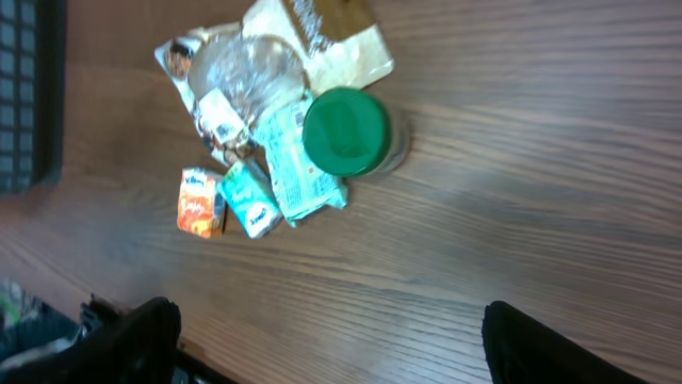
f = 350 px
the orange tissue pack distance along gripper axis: 29 centimetres
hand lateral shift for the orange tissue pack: left: 16 centimetres
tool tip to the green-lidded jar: 18 centimetres
